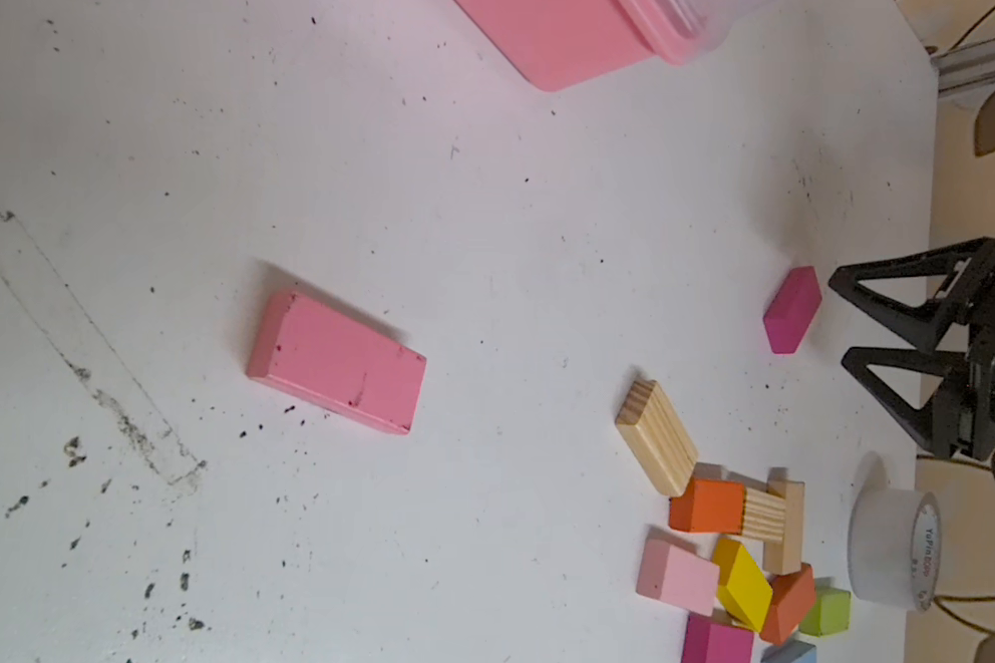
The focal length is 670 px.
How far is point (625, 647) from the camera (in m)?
0.36
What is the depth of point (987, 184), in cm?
72.6
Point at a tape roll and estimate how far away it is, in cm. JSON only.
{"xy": [892, 551], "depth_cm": 54.6}
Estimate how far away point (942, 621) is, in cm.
71.4
